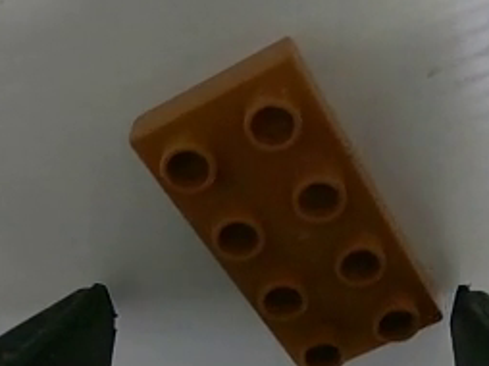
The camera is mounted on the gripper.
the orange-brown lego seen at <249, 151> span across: 30 mm
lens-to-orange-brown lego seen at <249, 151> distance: 126 mm
